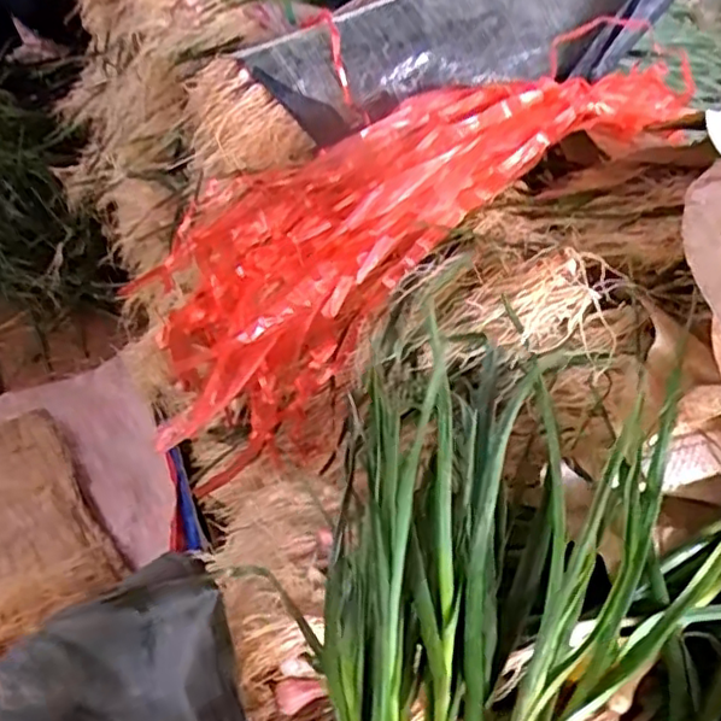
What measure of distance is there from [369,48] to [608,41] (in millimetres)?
234

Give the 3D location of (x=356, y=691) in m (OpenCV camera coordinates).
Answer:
(-0.002, 0.132, 0.288)

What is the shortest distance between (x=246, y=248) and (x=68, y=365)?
574 mm

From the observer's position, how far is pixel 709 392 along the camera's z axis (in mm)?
435

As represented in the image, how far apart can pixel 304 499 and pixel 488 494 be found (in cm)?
18.4

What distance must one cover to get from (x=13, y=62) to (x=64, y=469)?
157.1 centimetres

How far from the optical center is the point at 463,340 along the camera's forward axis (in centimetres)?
50.2

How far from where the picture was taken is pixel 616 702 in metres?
0.371

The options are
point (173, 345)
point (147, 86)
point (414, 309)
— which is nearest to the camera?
point (414, 309)

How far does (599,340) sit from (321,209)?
0.271 meters

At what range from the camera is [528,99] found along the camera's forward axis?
58.8cm

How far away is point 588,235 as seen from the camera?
0.588m

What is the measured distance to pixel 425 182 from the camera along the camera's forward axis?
1.869 feet

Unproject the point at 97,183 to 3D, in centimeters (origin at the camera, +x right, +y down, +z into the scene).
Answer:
(-43.3, -29.0, 118.3)

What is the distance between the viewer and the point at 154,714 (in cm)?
39.7

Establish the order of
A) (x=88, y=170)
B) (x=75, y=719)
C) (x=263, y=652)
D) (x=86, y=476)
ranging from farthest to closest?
(x=88, y=170) > (x=86, y=476) > (x=263, y=652) > (x=75, y=719)

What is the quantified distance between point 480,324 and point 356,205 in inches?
6.47

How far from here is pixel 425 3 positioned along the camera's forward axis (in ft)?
2.303

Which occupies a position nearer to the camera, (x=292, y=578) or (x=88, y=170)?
(x=292, y=578)

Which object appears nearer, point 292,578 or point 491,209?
point 292,578

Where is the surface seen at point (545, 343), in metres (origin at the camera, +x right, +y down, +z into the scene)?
(0.127, -0.012, 0.494)

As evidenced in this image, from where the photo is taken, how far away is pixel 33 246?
1.196 metres

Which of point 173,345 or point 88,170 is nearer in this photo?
point 173,345
